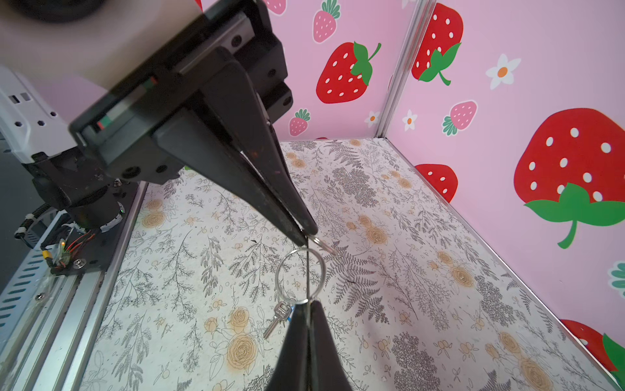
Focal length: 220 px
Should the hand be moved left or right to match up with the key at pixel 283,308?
Left, I think.

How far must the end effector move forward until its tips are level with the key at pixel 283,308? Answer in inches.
6.6 inches more.

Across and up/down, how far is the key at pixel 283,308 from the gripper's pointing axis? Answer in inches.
Shift 1.5 inches left and 8.7 inches down.

